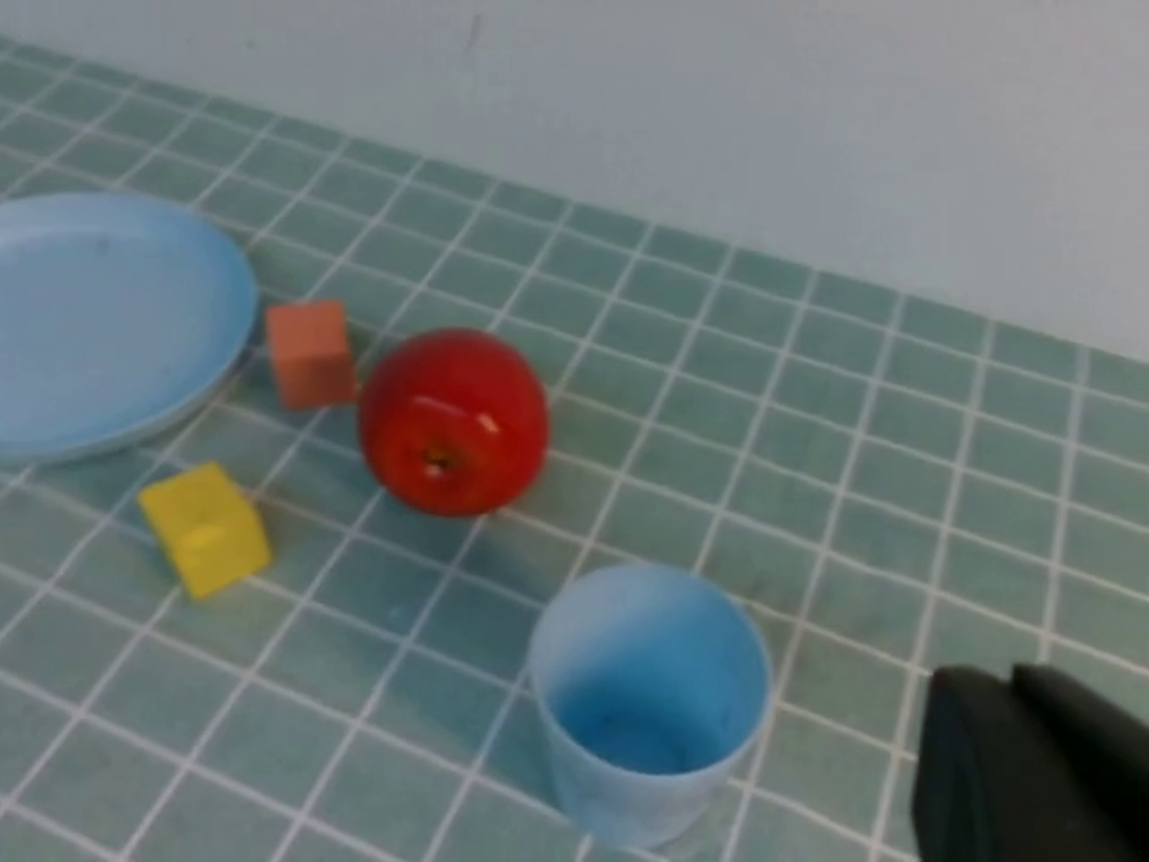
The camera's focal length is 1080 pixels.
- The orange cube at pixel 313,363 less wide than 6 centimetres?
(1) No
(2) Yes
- 2
